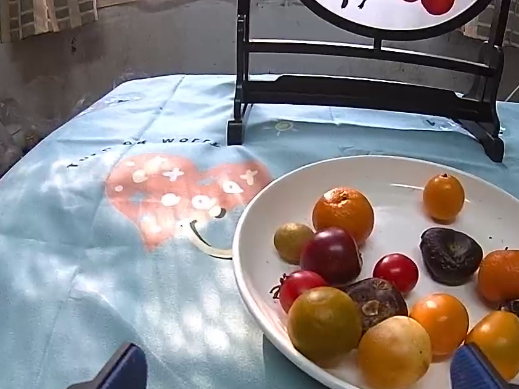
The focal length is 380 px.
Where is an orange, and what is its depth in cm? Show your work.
Pixel: (346, 209)
Opposite edges: (316, 203), (373, 223)
Span in the image = √((373 - 316)² + (223 - 203)²) = 60 px
Actual span ≈ 4.4 cm
Depth = focal length × actual span / span in the image = 380 × 4.4 / 60 = 27.9 cm
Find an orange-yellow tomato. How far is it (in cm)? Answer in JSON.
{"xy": [442, 314], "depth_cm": 19.4}
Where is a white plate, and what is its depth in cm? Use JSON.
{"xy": [494, 217], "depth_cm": 30.9}
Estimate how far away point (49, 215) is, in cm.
27.9
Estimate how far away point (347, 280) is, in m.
0.23
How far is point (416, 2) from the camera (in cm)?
38.5
